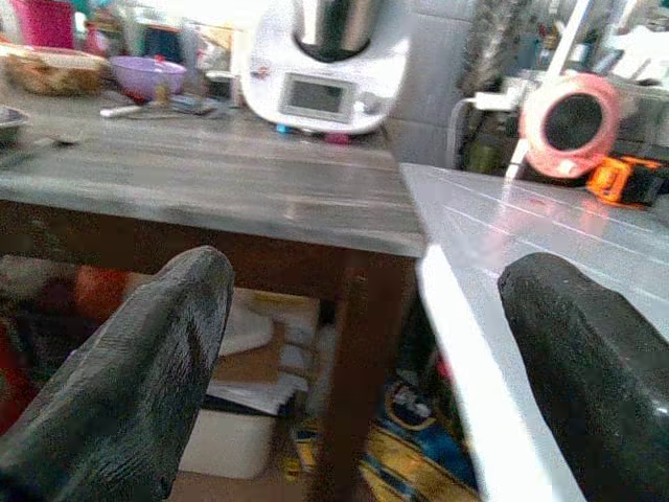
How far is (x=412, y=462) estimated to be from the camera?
2.417 ft

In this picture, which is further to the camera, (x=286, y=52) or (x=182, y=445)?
(x=286, y=52)

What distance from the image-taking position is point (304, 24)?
760 mm

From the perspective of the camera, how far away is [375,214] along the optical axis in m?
0.434

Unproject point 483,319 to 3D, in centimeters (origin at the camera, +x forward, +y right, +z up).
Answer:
(27.2, 9.6, -4.8)

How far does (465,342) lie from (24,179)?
0.411m

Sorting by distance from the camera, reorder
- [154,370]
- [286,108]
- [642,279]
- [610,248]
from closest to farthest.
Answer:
[154,370]
[642,279]
[610,248]
[286,108]

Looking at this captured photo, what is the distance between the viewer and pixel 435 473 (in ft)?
2.329

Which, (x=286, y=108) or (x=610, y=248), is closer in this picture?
(x=610, y=248)

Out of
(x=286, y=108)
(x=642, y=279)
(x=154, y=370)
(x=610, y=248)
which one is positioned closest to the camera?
(x=154, y=370)

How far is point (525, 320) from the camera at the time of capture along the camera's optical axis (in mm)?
89

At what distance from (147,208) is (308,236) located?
0.486ft

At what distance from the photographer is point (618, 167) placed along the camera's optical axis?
0.614 meters

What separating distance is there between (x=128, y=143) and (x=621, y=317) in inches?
22.77

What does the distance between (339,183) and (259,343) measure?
49.3 cm

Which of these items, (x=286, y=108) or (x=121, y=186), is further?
(x=286, y=108)

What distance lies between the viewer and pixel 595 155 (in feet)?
2.107

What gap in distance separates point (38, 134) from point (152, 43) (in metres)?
0.504

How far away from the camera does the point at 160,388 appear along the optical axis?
0.209ft

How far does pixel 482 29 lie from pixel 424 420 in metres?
0.769

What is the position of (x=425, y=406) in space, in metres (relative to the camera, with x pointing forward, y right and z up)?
(0.820, 0.178, -0.314)

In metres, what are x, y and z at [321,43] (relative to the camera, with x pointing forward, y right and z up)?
(0.746, -0.023, 0.356)

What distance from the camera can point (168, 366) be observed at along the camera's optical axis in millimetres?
66
